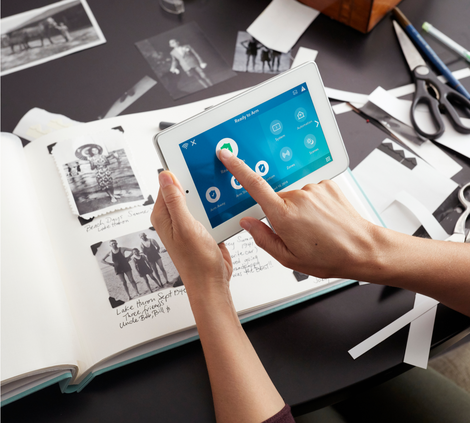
Q: is the photograph of woman in swimsuit seen at (x=97, y=172) thinner than 200 mm across
A: yes
Q: Next: the white bezel of tablet seen at (x=235, y=109) or the photograph of child seen at (x=184, y=60), which is closer to the camera?
A: the white bezel of tablet
Q: how wide is the white bezel of tablet seen at (x=235, y=109), more than 70 mm?
A: yes
